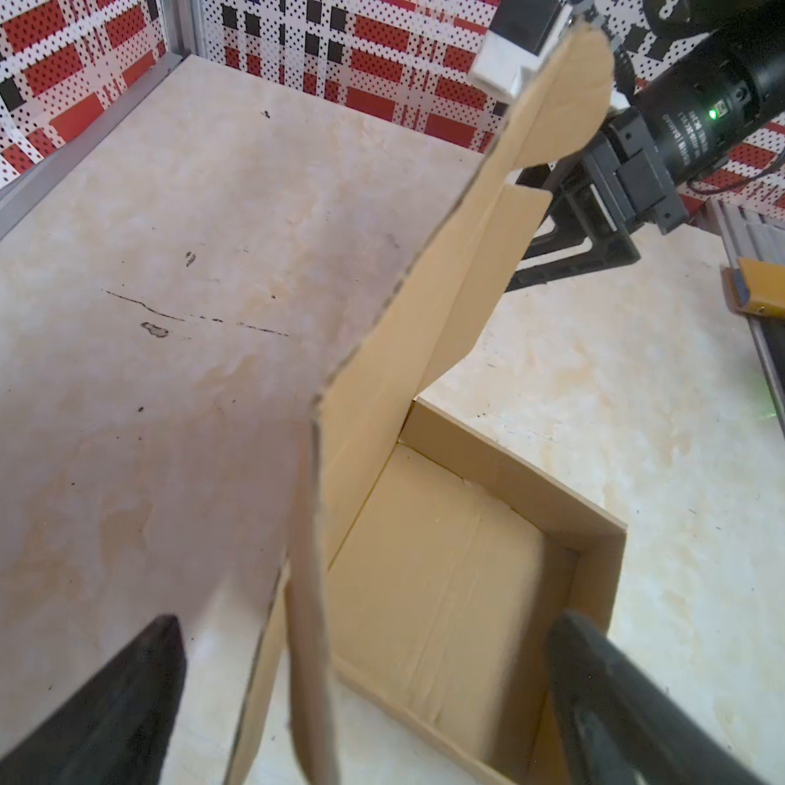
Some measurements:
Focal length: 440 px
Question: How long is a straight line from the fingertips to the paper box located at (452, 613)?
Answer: 20.9 cm

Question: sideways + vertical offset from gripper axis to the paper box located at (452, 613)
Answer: right: 5.5 cm, down: 15.6 cm

